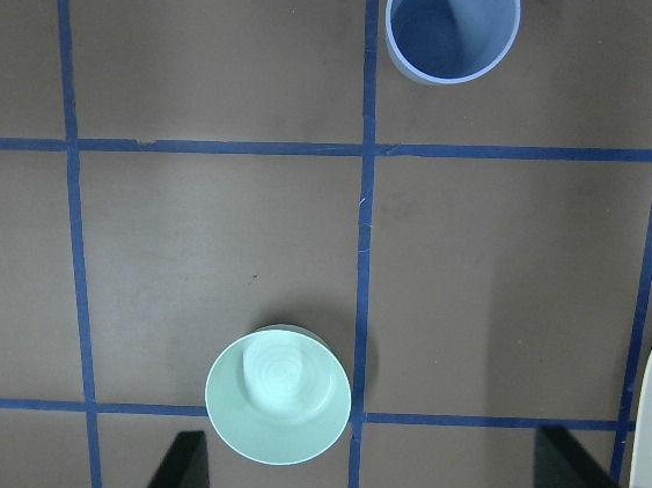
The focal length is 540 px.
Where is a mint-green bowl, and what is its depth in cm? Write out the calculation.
Position in the image: (277, 391)
Opposite edges: (247, 335), (308, 458)
Apparent size = sqrt((308 - 247)^2 + (458 - 335)^2) = 137 px
True size: about 11.6 cm
Depth = focal length * true size / apparent size = 540 * 11.6 / 137 = 45.7 cm
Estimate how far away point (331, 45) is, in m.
0.42
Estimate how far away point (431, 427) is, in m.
0.49
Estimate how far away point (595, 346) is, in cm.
46.6
